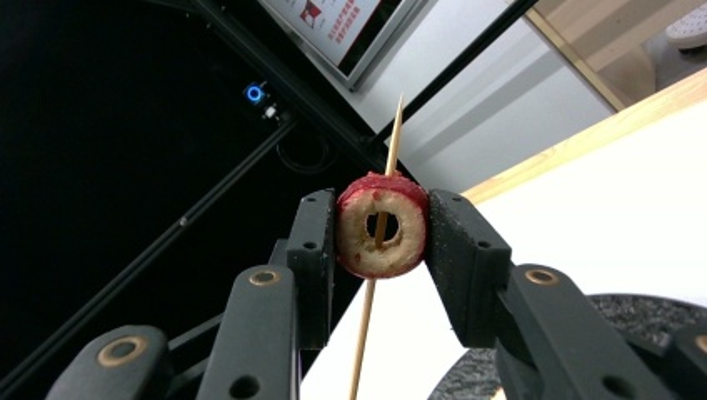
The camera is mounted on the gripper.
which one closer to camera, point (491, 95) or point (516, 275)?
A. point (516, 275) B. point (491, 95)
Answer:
A
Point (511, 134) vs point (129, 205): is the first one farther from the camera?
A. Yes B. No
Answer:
A
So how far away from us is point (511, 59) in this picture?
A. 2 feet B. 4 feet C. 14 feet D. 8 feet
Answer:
B
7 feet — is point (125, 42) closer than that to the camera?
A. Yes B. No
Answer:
A
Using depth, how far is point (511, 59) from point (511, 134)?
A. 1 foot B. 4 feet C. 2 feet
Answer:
A
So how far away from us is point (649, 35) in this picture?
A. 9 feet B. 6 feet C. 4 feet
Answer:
C
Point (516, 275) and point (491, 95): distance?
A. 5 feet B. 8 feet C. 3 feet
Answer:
A
